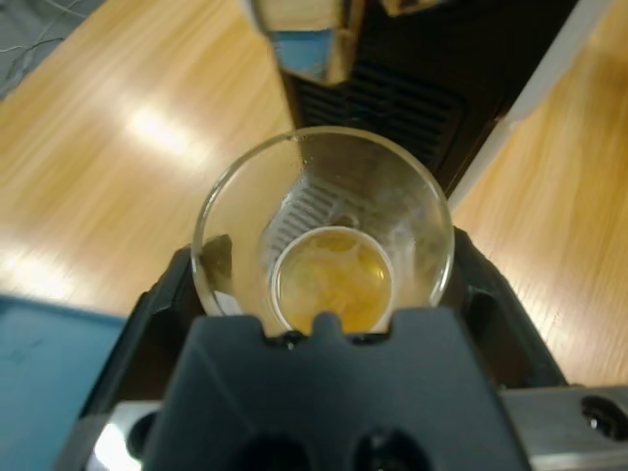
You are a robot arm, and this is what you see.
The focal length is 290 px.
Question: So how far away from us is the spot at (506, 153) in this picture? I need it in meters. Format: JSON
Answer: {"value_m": 0.213}

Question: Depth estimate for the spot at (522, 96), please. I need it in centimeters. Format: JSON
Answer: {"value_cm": 8.0}

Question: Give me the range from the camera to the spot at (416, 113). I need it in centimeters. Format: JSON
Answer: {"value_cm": 10.3}

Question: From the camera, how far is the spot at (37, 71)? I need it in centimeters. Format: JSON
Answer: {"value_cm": 27.8}

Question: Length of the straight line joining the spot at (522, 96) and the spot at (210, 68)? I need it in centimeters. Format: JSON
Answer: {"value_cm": 26.8}

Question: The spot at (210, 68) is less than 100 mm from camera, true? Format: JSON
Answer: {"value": false}

